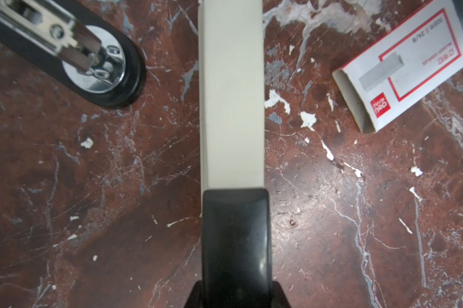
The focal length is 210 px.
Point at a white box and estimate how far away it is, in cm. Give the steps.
Position in the image: (383, 81)
Opposite edges: (385, 36), (428, 93)
Apparent size = √((428 - 385)² + (93 - 36)²) = 71 px
Physical size ≈ 4.0 cm
Distance from the camera = focal length · physical size / apparent size = 210 · 4.0 / 71 = 11.8 cm
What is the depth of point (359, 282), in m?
0.147
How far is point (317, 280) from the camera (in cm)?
14.3
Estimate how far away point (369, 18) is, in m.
0.119
